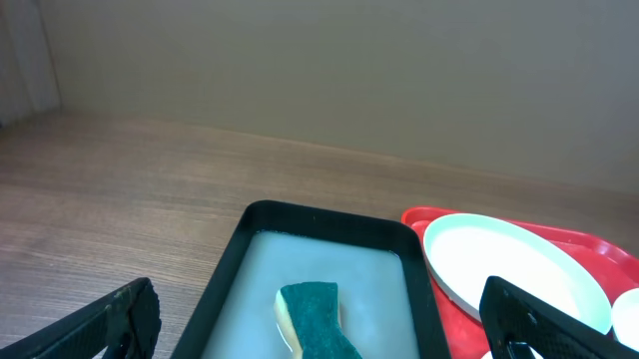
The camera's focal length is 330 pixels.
Input: I'd like the distance from the camera to pixel <389, 343>. Give it in centimeters. Return JSON.
Output: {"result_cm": 27.2}
Input: Estimate the distance that separates pixel <416, 317> and pixel <254, 86>. Give it in centimeters. Return JSON.
Output: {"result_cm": 46.7}
Input: Is pixel <254, 86> nearer the camera than pixel <603, 338> is? Return JSON.
Output: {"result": false}
